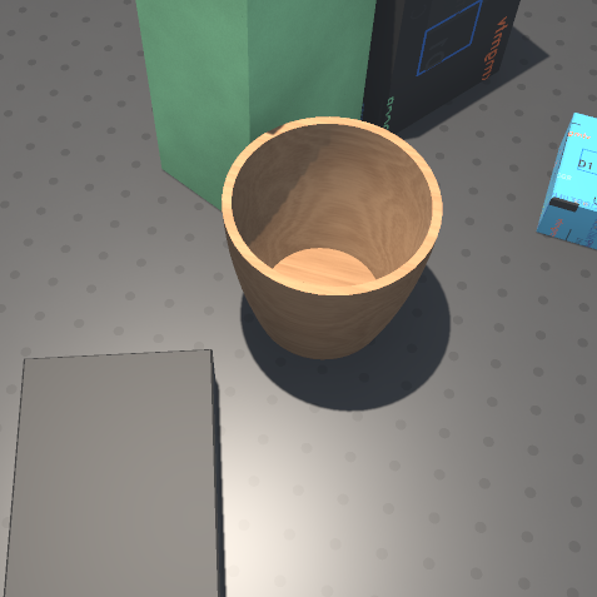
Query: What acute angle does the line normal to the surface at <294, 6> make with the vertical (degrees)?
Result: around 90°
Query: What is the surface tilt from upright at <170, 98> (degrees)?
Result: around 0°
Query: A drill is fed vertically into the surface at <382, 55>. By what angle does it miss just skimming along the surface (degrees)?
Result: around 0°
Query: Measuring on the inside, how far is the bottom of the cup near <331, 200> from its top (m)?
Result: around 0.071 m
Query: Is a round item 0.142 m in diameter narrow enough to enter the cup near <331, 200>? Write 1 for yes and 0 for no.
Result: 0
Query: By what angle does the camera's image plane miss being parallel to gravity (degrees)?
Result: around 60°
